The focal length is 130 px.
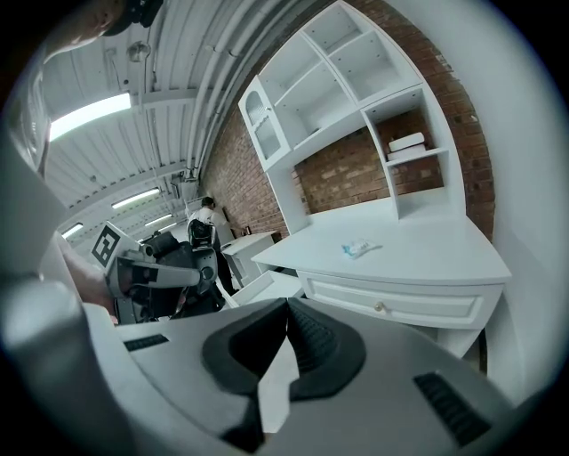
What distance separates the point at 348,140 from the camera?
734mm

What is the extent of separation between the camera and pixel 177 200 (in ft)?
12.555

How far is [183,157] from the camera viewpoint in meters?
2.456

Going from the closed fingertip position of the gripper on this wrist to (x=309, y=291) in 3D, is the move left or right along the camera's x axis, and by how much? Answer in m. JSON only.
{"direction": "right", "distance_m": 0.096}

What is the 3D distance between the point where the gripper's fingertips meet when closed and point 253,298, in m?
0.736

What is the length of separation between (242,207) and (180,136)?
73.78 inches

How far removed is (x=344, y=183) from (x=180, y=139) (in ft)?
9.838

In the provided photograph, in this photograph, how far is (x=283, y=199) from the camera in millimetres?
1009

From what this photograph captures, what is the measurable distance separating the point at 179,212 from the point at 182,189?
1.281 meters

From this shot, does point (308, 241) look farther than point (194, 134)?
No

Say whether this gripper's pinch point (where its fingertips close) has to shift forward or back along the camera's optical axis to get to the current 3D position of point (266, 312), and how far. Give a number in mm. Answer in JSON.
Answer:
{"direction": "back", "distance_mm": 22}

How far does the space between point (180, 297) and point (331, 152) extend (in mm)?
1071

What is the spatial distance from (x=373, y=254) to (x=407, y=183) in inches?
23.55

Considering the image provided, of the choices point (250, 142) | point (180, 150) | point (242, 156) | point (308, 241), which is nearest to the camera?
point (308, 241)

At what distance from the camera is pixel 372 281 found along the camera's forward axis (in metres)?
0.296

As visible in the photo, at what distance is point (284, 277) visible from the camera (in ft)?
2.421

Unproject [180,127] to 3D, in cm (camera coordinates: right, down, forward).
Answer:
(-184.0, -178.0, 158.7)

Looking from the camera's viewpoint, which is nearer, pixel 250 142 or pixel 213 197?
pixel 250 142

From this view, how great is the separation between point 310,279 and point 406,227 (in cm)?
42.2

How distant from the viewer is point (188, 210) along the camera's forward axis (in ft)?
9.391

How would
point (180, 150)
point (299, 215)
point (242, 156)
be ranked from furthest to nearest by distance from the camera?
point (180, 150) > point (242, 156) > point (299, 215)

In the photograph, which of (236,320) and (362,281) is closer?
(236,320)

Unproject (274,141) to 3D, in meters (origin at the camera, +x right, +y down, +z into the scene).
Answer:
(-0.084, -0.579, 0.763)

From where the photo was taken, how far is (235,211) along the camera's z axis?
7.861 ft

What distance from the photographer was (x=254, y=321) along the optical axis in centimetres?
6.9

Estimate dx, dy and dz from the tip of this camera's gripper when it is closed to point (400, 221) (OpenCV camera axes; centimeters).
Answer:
(49.4, -9.8, 37.2)

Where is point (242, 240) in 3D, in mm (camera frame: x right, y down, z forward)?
(-677, 125, 1952)
